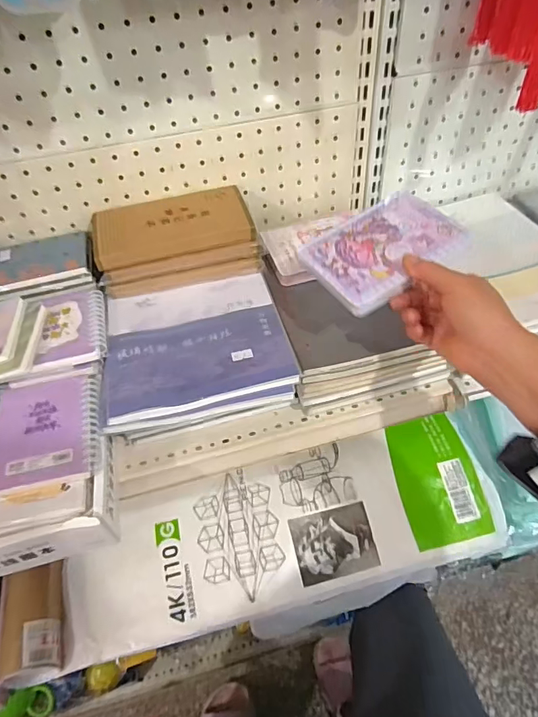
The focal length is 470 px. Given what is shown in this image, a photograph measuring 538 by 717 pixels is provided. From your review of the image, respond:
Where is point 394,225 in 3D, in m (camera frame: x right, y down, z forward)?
(0.129, -0.137, 0.478)

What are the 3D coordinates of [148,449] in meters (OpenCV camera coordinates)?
(-0.127, 0.096, 0.493)

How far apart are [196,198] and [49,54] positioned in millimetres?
201

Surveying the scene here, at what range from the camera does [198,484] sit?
65.4 centimetres

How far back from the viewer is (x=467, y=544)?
61.7 centimetres

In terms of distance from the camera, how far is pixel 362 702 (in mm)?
570

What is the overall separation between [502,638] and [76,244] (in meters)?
1.144

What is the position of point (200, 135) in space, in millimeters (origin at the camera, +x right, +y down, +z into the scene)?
(-80, -262, 547)

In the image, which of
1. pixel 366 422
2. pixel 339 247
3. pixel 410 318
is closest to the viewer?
pixel 410 318

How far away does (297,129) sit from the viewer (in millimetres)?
572

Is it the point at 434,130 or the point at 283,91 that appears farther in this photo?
the point at 434,130

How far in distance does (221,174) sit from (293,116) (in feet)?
0.360

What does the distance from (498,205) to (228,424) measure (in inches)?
19.86

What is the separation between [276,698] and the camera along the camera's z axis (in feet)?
3.195

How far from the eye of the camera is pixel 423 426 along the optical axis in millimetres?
680

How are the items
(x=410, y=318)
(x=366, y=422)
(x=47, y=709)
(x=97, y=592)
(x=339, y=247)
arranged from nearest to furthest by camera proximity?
(x=410, y=318), (x=339, y=247), (x=366, y=422), (x=97, y=592), (x=47, y=709)

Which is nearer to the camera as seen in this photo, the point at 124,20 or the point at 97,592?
the point at 124,20

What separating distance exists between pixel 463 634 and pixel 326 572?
0.646 m

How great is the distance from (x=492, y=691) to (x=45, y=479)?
1.037 meters

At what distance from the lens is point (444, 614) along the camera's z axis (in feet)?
3.491

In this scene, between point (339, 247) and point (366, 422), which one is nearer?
point (339, 247)

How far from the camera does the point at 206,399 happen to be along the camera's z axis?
0.434m

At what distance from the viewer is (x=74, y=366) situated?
0.487 meters
